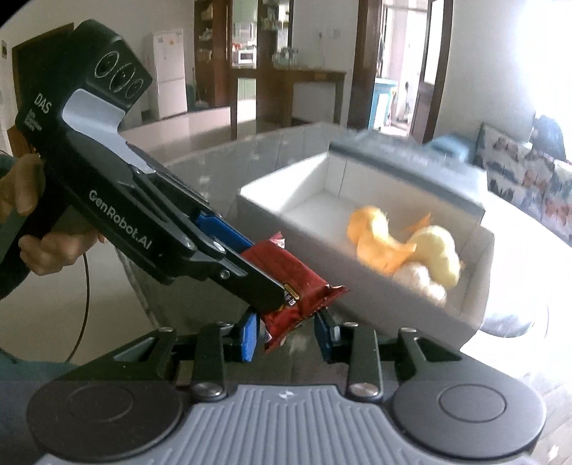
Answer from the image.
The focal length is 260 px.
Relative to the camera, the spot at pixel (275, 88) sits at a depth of 84.7 in.
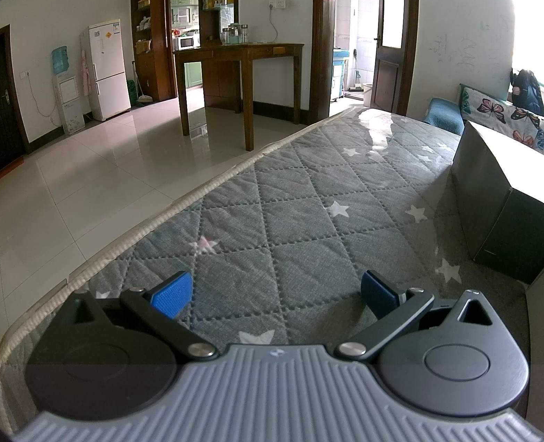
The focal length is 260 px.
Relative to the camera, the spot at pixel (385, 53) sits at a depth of 77.0 in.
